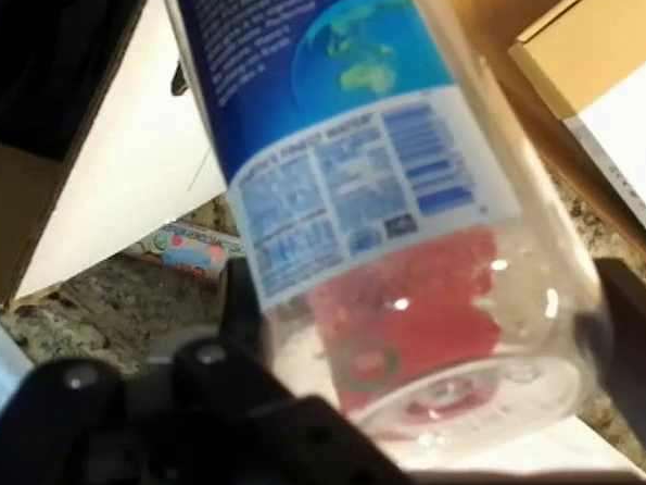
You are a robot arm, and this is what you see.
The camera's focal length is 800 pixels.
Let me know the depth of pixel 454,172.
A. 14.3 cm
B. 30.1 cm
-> A.
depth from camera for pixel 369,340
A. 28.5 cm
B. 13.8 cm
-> B.
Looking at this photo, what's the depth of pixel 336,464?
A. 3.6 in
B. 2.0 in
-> A.
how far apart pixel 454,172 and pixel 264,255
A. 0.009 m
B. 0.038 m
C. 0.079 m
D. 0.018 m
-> B.
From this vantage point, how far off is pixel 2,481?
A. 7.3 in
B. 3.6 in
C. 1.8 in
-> B.
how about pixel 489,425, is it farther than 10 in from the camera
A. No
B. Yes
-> A.
